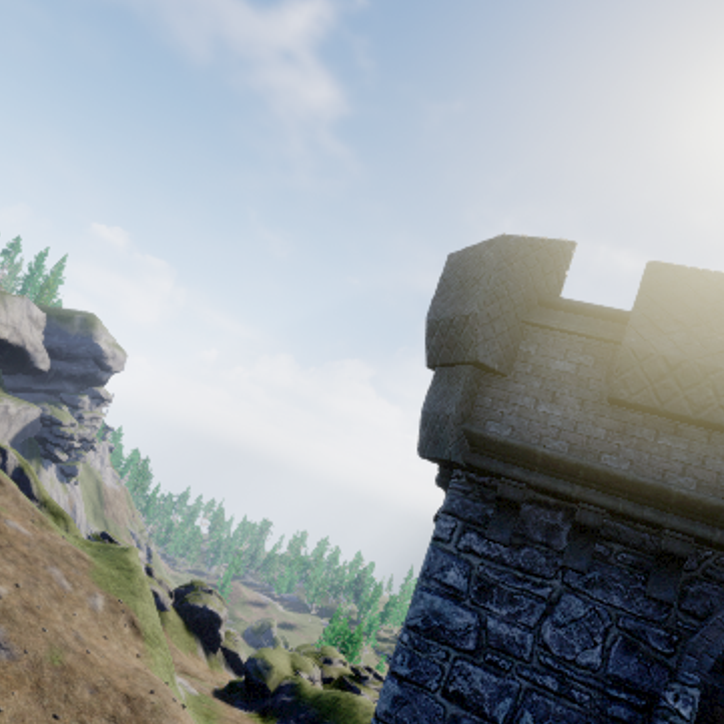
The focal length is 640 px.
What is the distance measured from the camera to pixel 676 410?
25.5 ft

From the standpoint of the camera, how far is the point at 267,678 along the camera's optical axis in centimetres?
4390

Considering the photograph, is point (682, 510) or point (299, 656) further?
point (299, 656)

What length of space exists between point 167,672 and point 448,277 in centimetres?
3357

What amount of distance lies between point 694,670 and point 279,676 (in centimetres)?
4286

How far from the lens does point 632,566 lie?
803 cm

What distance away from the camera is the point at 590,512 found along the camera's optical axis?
8.07 meters

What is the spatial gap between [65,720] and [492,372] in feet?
82.7

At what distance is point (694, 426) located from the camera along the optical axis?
7915mm

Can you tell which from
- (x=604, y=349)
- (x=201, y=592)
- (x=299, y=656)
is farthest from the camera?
(x=201, y=592)

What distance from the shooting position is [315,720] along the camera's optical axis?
38753 millimetres

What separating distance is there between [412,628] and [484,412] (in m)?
3.11

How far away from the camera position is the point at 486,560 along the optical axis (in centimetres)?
855

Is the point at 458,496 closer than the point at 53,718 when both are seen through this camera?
Yes

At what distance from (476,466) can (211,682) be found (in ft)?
157

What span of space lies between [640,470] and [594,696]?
9.18ft

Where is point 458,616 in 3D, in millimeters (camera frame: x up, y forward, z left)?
(-3401, 8423, -1275)

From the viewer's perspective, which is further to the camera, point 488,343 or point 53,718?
point 53,718

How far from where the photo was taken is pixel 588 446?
8192 millimetres

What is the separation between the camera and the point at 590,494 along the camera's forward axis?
8.07m

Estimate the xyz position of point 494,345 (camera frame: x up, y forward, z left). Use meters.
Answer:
(0.19, 8.69, -1.77)

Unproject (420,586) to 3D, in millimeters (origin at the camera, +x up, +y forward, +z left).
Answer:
(-3134, 8796, -803)

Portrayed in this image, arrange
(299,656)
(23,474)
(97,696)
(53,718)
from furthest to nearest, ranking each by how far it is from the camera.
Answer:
(23,474)
(299,656)
(97,696)
(53,718)
